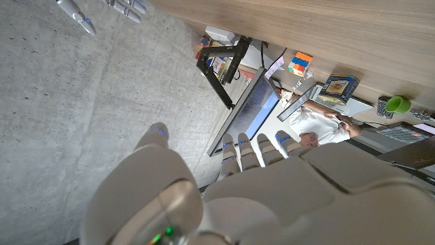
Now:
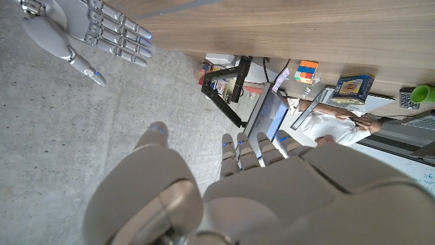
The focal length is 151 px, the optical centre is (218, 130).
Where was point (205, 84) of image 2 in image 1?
[201, 59]
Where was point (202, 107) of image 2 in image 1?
[197, 83]
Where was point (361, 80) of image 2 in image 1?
[347, 82]
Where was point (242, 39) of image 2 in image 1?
[243, 16]
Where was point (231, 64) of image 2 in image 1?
[230, 42]
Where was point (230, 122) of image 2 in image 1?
[222, 103]
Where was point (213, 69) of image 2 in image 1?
[212, 45]
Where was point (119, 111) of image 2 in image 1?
[109, 70]
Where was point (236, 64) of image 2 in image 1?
[235, 44]
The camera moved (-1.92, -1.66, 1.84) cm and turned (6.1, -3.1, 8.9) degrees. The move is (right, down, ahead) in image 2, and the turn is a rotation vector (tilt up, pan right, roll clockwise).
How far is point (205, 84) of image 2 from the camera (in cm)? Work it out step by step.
Match in image 1: (201, 59)
Lens distortion: small, but non-square pixels can throw off triangulation
Estimated depth ≈ 80.6 cm
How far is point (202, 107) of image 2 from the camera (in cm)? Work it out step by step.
Match in image 1: (197, 83)
Lens distortion: small
Corrected for the turn = (197, 83) rotated by (-6.1, 3.1, -8.9) degrees = (200, 103)
Parallax in y = 103 - 107 = -4 px, too small to triangulate
Estimated depth ≈ 128.8 cm
